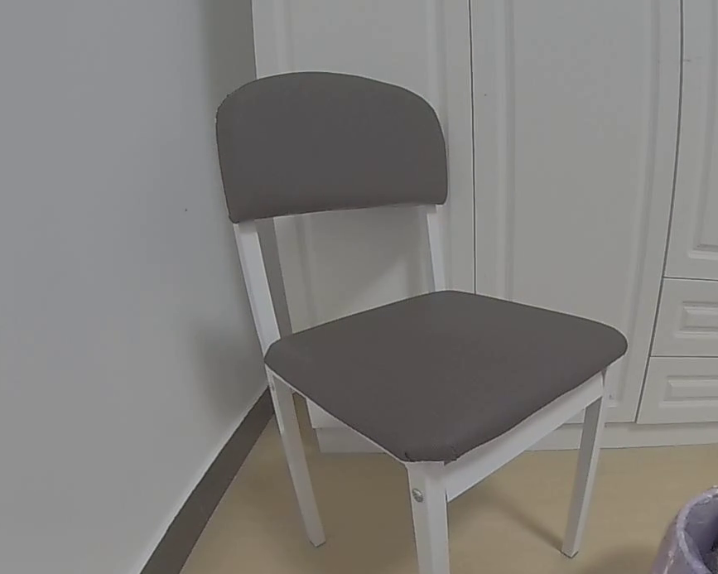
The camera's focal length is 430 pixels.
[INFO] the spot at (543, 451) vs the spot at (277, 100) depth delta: 13.1 inches
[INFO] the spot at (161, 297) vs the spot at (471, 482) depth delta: 19.1 inches
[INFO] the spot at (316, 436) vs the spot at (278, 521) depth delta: 11.8 inches
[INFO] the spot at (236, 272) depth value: 46.2 inches
